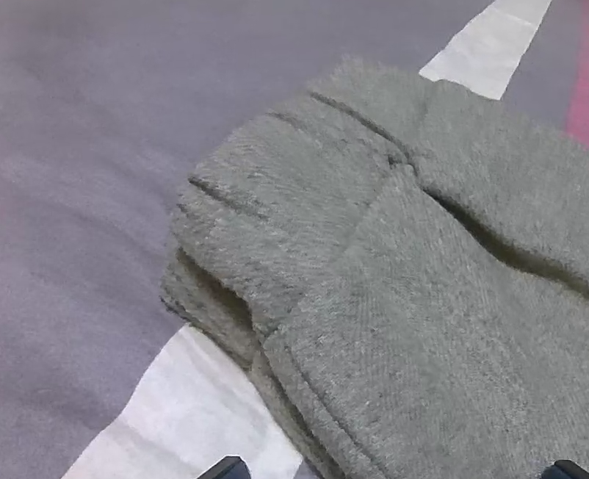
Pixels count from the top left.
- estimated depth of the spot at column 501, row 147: 0.21 m.
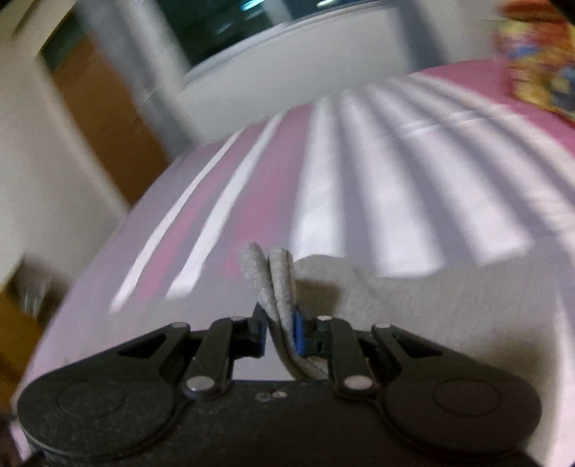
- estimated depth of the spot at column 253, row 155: 0.68 m.
